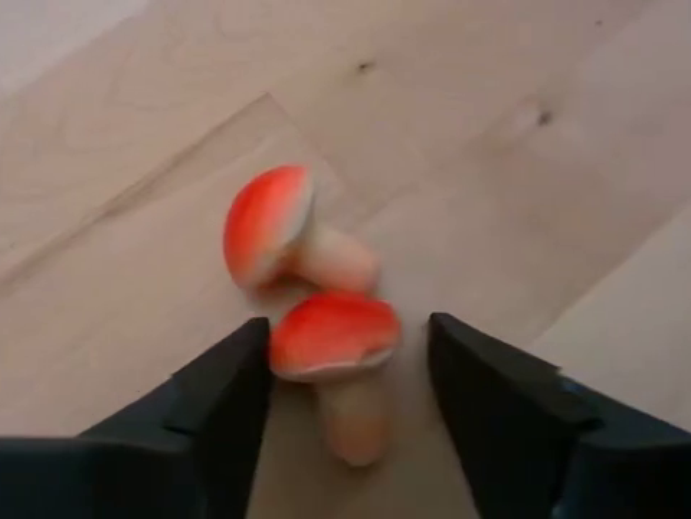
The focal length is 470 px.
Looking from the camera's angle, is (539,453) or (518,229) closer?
(539,453)

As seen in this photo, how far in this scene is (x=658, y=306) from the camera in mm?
113

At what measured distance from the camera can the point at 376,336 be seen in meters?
0.090

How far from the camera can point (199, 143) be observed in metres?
0.120

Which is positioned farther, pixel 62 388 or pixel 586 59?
pixel 586 59

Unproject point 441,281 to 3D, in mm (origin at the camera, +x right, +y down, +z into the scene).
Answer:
(22, 5, 112)

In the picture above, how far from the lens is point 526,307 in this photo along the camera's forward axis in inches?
4.39

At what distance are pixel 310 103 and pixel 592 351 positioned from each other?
91 millimetres

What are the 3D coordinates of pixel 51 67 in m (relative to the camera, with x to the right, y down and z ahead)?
(-0.084, -0.055, 0.125)

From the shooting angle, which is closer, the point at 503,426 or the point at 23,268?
the point at 503,426

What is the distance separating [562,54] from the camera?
13.2 cm

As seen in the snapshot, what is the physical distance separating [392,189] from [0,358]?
0.103 meters

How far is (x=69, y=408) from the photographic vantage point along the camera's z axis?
0.330 ft

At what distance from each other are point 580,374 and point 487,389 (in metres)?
0.041

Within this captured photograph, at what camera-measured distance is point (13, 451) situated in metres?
0.033

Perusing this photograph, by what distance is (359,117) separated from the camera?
0.124 m

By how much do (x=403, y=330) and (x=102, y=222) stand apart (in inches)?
3.11

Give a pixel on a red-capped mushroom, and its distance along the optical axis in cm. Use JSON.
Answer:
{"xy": [333, 346], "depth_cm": 8.7}
